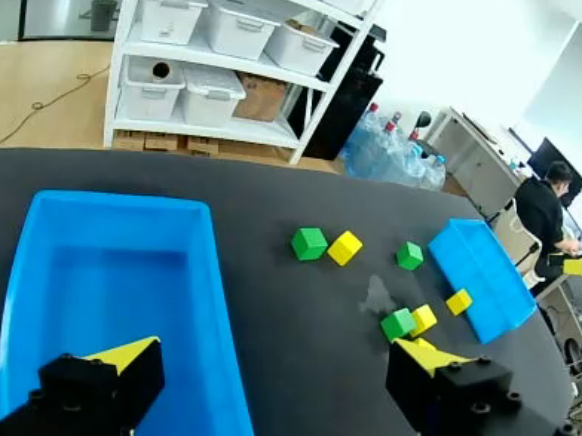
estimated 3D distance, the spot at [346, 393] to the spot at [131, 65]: 147.8 centimeters
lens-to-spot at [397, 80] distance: 222.2 centimeters
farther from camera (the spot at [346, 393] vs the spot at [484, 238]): The spot at [484, 238]
